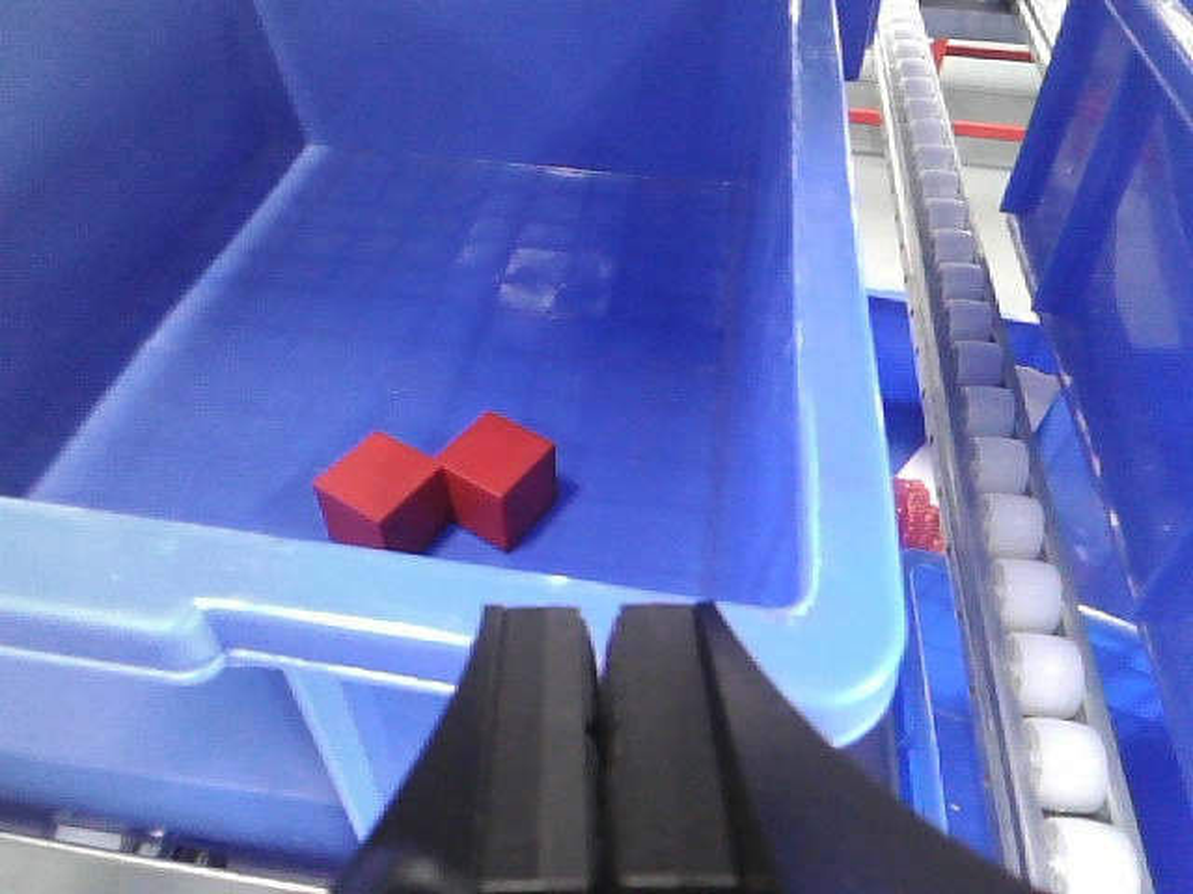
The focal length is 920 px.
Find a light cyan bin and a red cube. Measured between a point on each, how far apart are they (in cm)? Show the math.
Light cyan bin: pixel (304, 224), depth ≈ 55.2 cm
Red cube: pixel (498, 466), depth ≈ 36.3 cm
Gap across the image ≈ 19.1 cm
Depth gap = 55.2 - 36.3 = 18.9 cm
Total distance = √(gap across the image² + depth gap²) = √(19.1² + 18.9²) = 26.9 cm
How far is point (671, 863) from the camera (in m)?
0.07
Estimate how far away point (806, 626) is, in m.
0.16
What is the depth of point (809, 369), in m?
0.21
